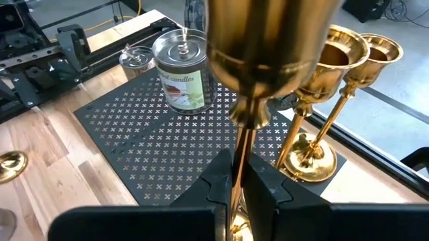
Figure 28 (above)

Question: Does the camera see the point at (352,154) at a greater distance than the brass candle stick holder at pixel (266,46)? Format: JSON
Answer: {"estimate": true}

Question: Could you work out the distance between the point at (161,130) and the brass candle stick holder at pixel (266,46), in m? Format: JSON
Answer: {"estimate_m": 0.259}

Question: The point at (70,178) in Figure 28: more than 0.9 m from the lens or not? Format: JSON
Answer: {"estimate": false}

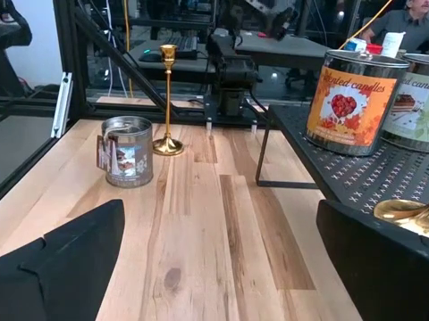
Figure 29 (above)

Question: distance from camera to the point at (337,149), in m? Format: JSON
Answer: {"estimate_m": 0.297}

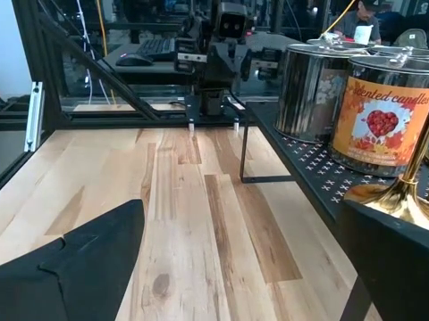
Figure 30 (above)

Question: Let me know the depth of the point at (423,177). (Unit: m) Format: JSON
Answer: {"estimate_m": 0.251}

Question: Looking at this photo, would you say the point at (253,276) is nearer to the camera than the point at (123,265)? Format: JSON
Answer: {"estimate": false}

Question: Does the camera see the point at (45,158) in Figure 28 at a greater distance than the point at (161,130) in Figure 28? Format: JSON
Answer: {"estimate": true}

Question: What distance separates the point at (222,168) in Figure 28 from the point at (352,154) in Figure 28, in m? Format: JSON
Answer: {"estimate_m": 0.427}

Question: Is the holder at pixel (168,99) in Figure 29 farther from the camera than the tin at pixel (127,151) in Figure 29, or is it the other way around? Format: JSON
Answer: {"estimate": "holder"}

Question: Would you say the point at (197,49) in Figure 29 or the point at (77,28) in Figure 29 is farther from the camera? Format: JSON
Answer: {"estimate": "point at (197,49) in Figure 29"}

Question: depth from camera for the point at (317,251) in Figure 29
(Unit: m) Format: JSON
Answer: {"estimate_m": 0.368}

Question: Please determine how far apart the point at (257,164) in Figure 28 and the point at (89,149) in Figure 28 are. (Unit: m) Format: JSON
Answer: {"estimate_m": 0.451}

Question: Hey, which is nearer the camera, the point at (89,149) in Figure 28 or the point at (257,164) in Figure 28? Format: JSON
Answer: {"estimate": "point at (257,164) in Figure 28"}

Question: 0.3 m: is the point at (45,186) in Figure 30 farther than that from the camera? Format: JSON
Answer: {"estimate": true}

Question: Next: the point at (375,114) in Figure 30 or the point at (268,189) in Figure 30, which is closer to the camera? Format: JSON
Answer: {"estimate": "point at (375,114) in Figure 30"}

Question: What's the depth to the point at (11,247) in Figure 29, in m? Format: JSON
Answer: {"estimate_m": 0.319}

